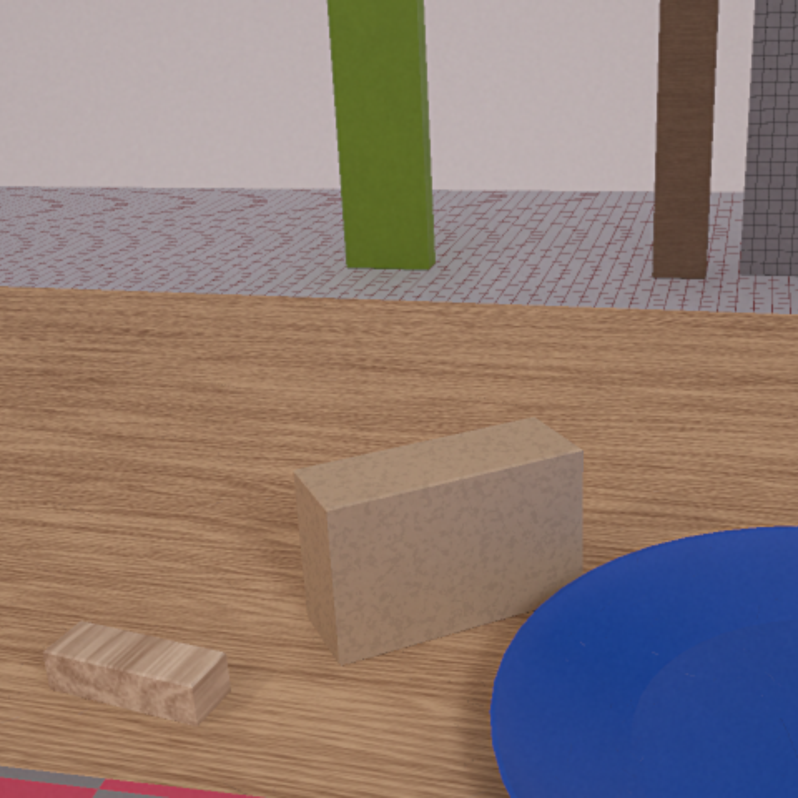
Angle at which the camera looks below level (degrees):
22
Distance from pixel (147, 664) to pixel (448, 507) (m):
0.119
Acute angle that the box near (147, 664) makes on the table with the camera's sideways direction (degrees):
24
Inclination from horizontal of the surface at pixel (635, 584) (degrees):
21
